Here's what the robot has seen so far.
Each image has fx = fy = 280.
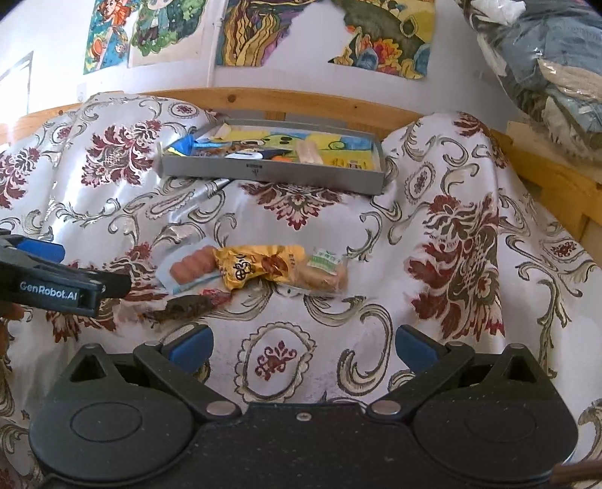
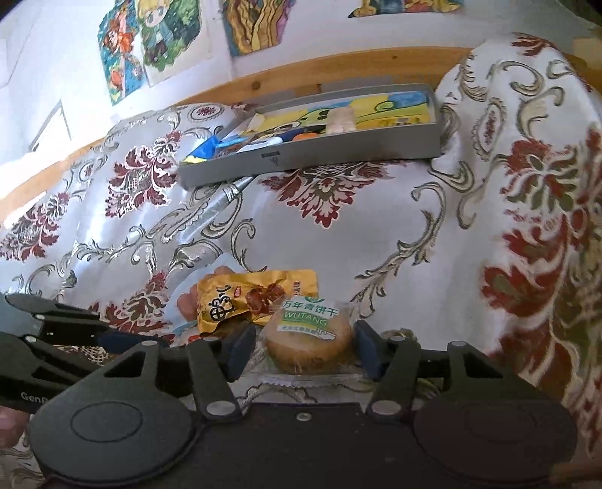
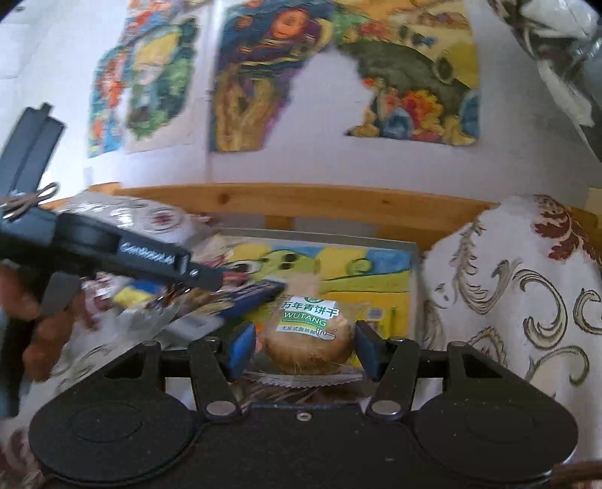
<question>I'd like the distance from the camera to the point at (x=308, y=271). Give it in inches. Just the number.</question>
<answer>16.0</answer>
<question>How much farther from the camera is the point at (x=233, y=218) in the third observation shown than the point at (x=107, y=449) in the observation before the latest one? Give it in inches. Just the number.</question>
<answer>18.5</answer>
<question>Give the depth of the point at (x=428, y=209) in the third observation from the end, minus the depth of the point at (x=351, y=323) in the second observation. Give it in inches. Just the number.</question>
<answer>6.4</answer>
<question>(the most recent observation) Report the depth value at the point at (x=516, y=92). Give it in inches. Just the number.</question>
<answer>12.9</answer>
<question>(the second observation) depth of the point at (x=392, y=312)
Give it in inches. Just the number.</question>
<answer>6.8</answer>
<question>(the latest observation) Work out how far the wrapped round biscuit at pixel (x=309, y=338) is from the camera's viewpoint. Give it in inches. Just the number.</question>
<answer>5.0</answer>
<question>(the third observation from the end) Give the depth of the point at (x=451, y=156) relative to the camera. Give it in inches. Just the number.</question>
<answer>13.4</answer>
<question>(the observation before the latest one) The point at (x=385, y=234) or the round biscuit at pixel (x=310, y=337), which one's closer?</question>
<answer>round biscuit at pixel (x=310, y=337)</answer>
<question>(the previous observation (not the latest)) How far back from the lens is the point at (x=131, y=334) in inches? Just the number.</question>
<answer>7.3</answer>
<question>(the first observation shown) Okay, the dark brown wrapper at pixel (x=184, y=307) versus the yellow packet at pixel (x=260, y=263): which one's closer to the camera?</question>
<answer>dark brown wrapper</answer>
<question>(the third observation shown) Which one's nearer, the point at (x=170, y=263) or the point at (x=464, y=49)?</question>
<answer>point at (x=170, y=263)</answer>
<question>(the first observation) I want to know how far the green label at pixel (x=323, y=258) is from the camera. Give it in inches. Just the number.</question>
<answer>11.0</answer>
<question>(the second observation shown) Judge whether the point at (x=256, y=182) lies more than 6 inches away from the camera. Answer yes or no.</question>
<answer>yes</answer>
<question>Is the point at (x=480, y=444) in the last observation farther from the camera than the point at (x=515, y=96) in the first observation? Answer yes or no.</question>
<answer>no</answer>
